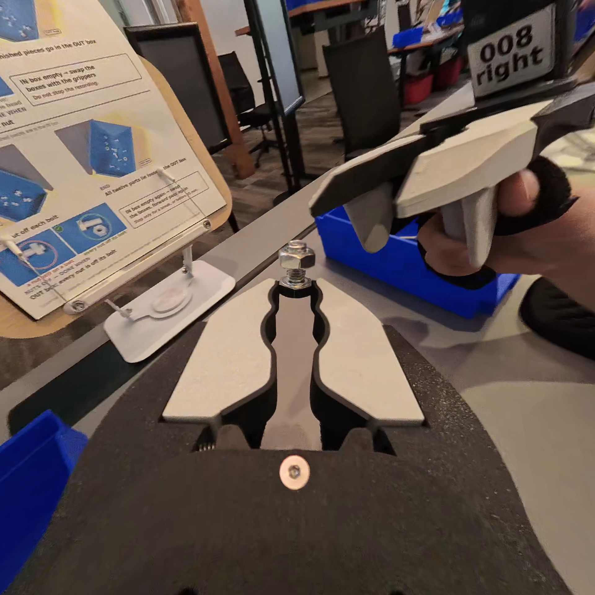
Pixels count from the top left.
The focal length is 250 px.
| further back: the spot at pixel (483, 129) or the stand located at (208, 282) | stand located at (208, 282) |
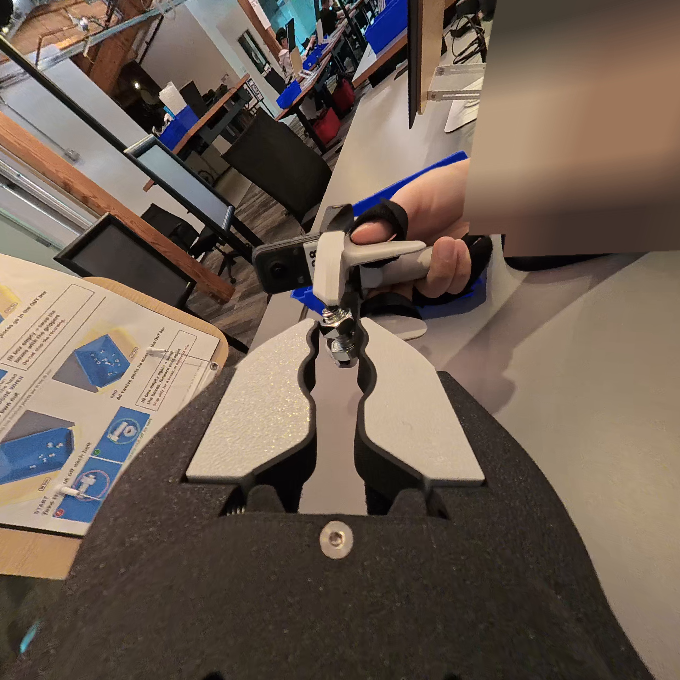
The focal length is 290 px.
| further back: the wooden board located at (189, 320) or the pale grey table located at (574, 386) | wooden board |
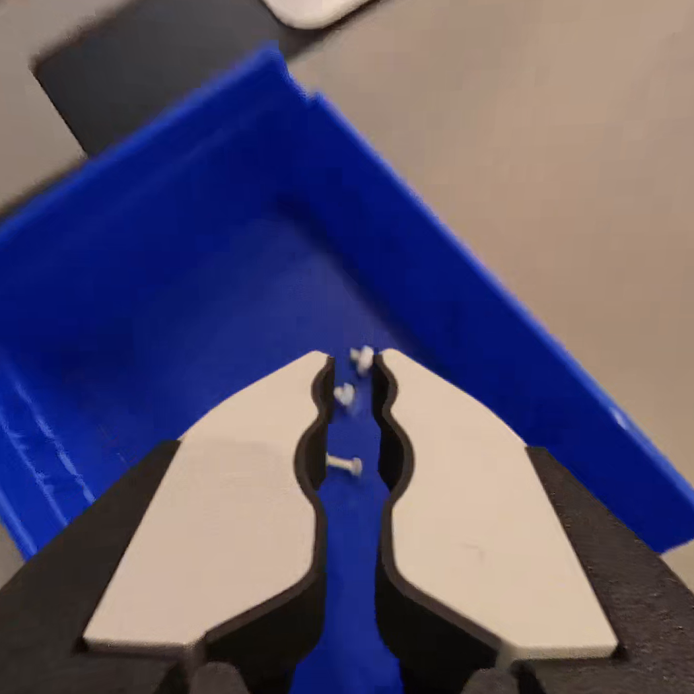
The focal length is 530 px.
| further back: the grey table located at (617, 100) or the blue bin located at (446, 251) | grey table |
